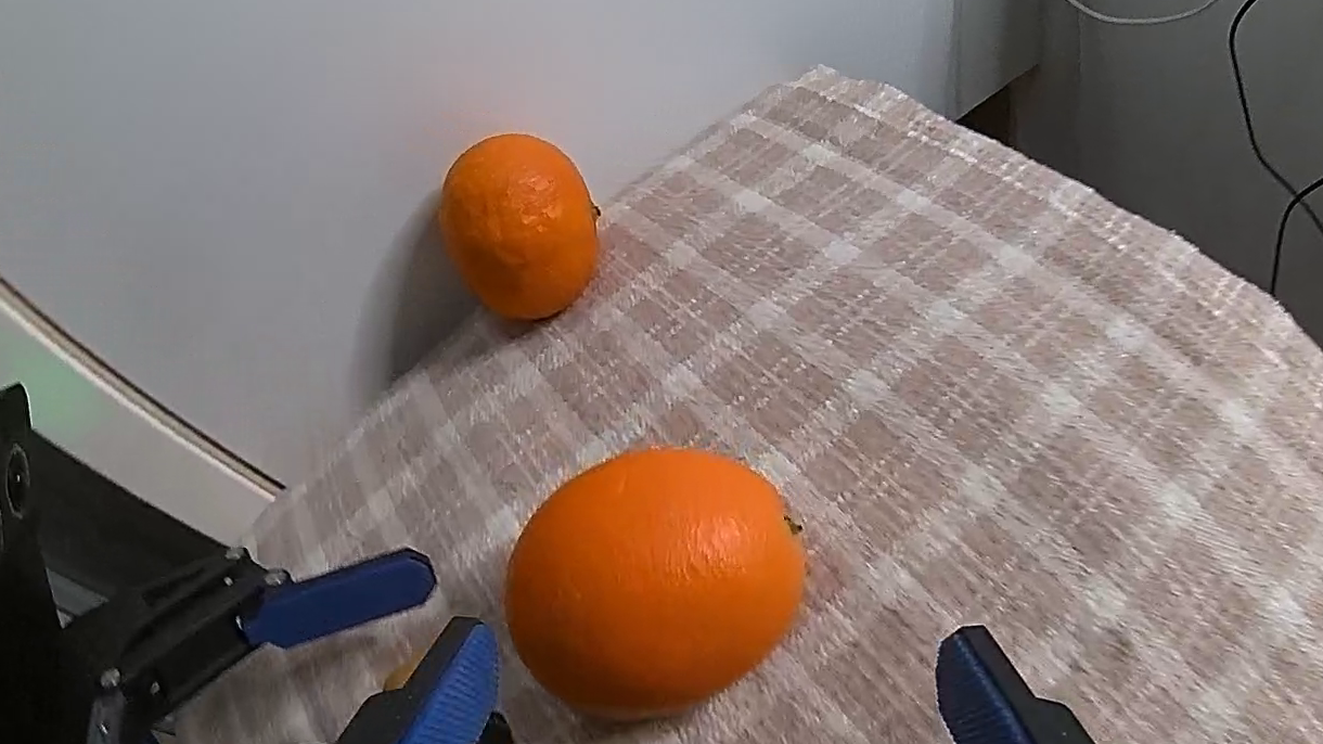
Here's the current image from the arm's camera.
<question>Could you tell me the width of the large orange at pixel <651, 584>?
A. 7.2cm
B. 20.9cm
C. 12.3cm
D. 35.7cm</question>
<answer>A</answer>
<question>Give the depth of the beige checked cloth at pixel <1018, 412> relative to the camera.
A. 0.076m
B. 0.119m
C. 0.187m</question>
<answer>C</answer>
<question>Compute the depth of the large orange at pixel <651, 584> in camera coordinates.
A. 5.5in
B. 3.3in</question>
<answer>A</answer>
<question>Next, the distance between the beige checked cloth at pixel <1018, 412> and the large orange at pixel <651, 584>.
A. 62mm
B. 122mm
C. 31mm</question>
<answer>B</answer>
